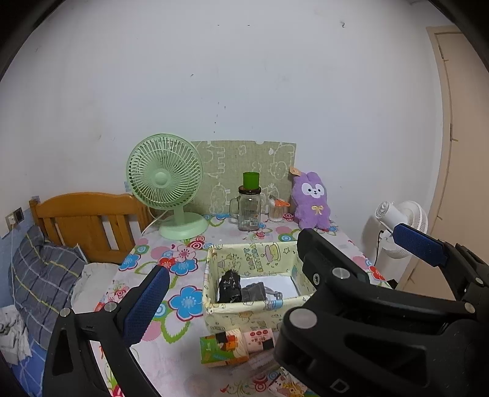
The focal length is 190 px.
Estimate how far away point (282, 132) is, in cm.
63.9
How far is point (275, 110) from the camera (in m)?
0.60
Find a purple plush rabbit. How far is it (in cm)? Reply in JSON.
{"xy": [312, 202], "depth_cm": 62.5}
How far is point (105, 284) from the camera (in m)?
0.45
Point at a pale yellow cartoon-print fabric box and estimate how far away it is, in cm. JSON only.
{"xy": [254, 319], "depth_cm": 25.9}
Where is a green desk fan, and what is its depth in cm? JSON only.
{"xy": [167, 186], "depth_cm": 45.1}
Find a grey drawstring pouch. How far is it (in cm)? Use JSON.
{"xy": [255, 292], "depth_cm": 31.1}
